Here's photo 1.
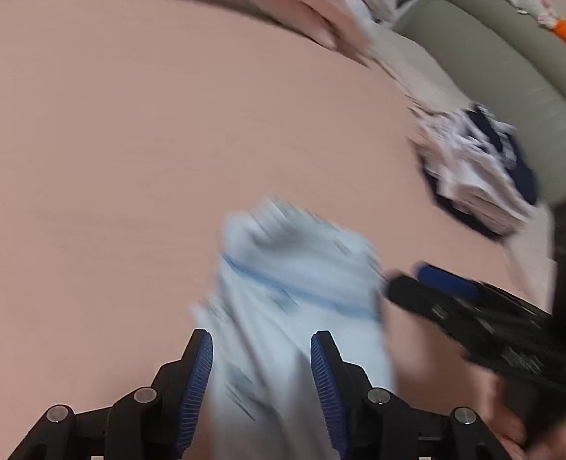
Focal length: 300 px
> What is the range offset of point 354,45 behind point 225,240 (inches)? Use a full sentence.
Point 354,45 is more remote from the camera than point 225,240 by 18.1 in.
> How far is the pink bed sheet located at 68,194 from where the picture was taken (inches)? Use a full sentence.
The pink bed sheet located at 68,194 lies at roughly 7.2 in from the camera.
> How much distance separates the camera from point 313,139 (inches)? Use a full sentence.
The image puts point 313,139 at a depth of 14.0 in.
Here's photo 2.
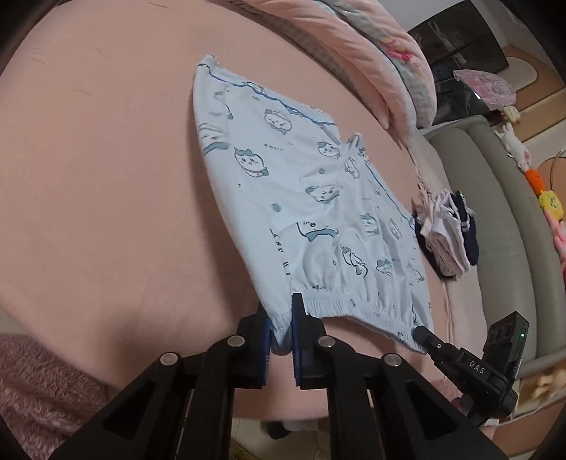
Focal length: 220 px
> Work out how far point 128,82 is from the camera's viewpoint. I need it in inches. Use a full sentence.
Seen from the camera, point 128,82 lies at a depth of 6.4 in.
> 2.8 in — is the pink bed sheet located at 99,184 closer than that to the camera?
no
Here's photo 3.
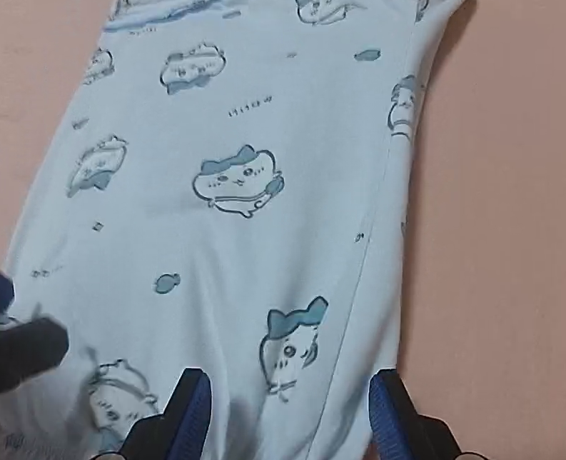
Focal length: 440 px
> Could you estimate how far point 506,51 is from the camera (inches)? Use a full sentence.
The estimated depth of point 506,51 from the camera is 8.9 in.
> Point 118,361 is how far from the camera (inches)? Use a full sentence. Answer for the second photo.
Along the camera's viewing axis, point 118,361 is 4.0 in out.
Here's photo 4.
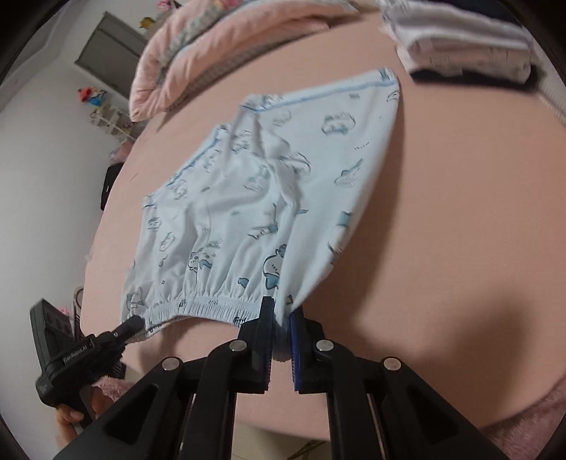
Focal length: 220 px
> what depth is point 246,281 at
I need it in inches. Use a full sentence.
Point 246,281 appears at a camera distance of 7.0 in.
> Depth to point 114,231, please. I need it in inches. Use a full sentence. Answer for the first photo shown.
The distance between the lens and point 114,231 is 7.3 in.
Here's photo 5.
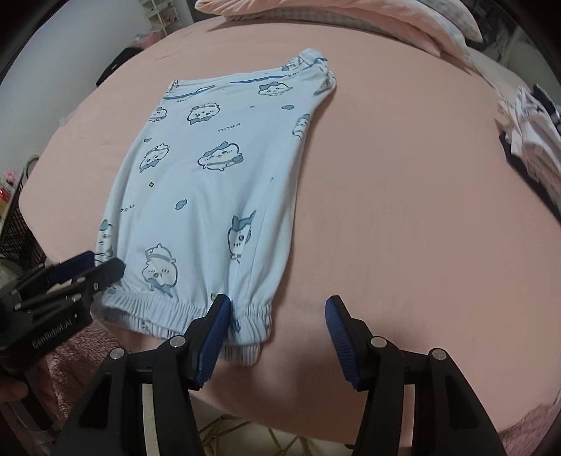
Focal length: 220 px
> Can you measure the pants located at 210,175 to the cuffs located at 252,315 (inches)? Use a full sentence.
Going straight from the pants located at 210,175 to the cuffs located at 252,315 covers 4.5 in.
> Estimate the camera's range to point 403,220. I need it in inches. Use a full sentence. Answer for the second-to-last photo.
The camera sees point 403,220 at a depth of 6.2 in.
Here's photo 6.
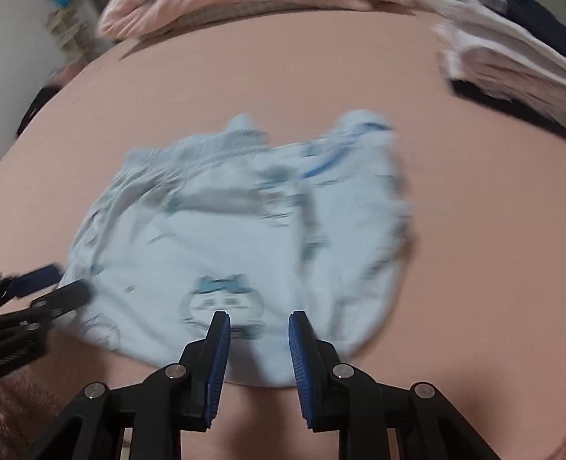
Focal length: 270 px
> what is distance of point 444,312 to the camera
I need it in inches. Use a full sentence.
The distance from the camera to point 444,312 is 5.3 in.
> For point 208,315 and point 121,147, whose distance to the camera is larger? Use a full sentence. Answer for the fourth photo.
From the camera's viewpoint, the farther of point 208,315 and point 121,147 is point 121,147.
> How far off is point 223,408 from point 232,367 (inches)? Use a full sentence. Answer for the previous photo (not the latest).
The straight-line distance between point 232,367 and point 223,408 is 1.5 in.
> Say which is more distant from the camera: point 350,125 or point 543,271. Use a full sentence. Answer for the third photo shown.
Given point 350,125 and point 543,271, the farther one from the lens is point 350,125.
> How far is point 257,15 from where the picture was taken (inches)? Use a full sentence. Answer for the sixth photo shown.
Relative to the camera, point 257,15 sits at a depth of 22.9 in.
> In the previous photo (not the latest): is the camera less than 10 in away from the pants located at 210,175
yes
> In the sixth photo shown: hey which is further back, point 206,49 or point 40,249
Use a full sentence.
Of point 206,49 and point 40,249, the camera is farther from point 206,49.
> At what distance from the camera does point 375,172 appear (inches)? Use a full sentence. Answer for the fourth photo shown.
Point 375,172 sits 6.3 in from the camera.
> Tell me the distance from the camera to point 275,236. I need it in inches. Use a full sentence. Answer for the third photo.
Point 275,236 lies at roughly 6.8 in from the camera.
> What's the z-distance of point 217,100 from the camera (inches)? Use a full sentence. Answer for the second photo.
The depth of point 217,100 is 8.6 in.
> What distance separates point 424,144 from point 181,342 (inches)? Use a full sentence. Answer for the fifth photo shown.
Going straight from point 424,144 to point 181,342 covers 11.4 in.
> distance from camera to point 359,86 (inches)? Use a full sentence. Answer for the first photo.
Along the camera's viewing axis, point 359,86 is 21.9 in out.
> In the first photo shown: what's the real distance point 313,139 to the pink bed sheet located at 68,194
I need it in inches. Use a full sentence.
Point 313,139 and the pink bed sheet located at 68,194 sit about 10.7 in from each other.
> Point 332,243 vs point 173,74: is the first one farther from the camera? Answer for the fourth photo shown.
no
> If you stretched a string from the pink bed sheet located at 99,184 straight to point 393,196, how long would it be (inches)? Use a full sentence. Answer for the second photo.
Measured in 3D, the distance from the pink bed sheet located at 99,184 to point 393,196 is 19.7 in.
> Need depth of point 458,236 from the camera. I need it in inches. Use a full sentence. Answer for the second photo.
From the lens, point 458,236 is about 15.8 in away.
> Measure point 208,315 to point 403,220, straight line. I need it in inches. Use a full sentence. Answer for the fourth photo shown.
Measured point to point, point 208,315 and point 403,220 are 7.6 in apart.
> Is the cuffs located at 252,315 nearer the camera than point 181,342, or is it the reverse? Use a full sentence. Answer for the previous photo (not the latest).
Between the cuffs located at 252,315 and point 181,342, the one more in the foreground is point 181,342.
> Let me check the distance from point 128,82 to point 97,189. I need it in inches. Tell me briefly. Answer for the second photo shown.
Straight-line distance, point 128,82 to point 97,189: 6.1 in.
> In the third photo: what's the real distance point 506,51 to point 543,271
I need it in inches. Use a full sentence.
Between point 506,51 and point 543,271, the distance is 5.6 in.
